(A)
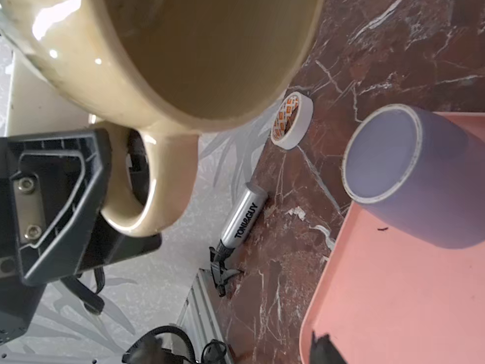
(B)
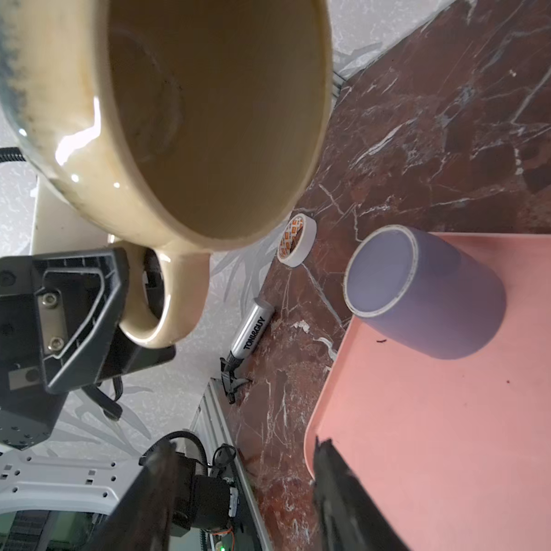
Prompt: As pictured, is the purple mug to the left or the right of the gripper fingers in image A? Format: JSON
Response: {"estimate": "right"}

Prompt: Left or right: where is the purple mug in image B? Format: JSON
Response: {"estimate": "right"}

